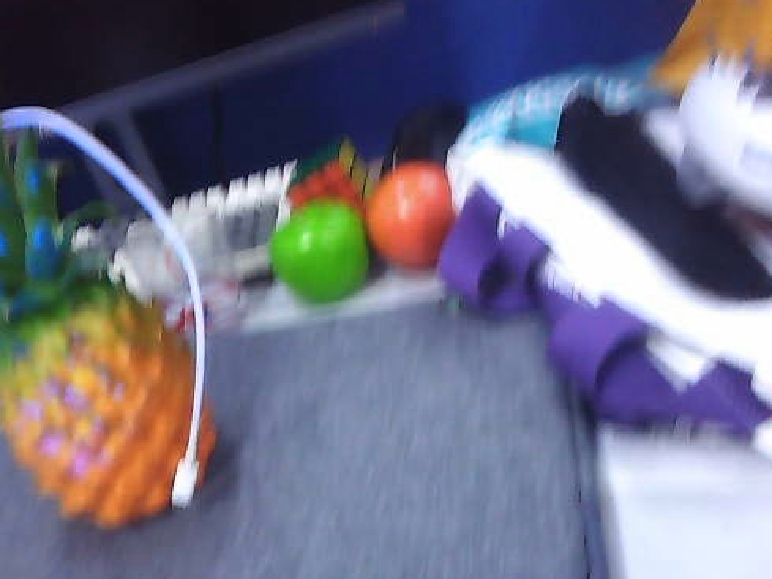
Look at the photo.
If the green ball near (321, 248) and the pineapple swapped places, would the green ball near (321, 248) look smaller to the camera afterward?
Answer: no
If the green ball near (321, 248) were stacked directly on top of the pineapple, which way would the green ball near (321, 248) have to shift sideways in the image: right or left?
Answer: left
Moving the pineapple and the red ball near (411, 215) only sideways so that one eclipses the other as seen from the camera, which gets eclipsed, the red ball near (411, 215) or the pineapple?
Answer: the red ball
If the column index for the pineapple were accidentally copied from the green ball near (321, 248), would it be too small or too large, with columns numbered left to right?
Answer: too large
